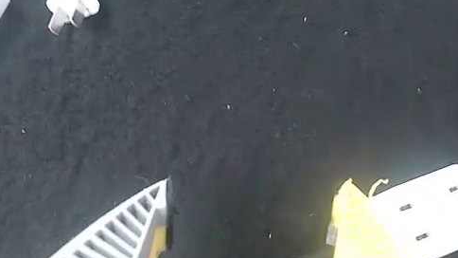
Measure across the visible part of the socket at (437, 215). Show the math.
Physical size ≈ 3.0 cm
Edge pixels: (421, 177), (452, 252)
Size in the image = √((452 − 421)² + (252 − 177)²) = 81 px
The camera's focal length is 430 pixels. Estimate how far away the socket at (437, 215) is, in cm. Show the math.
Distance from the camera = focal length × physical size ÷ size in the image = 430 × 3.0 ÷ 81 = 15.9 cm
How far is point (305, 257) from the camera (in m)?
0.176
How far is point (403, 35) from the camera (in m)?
0.230
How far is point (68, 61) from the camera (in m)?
0.209
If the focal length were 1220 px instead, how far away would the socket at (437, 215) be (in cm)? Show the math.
Distance from the camera = focal length × physical size ÷ size in the image = 1220 × 3.0 ÷ 81 = 45.2 cm
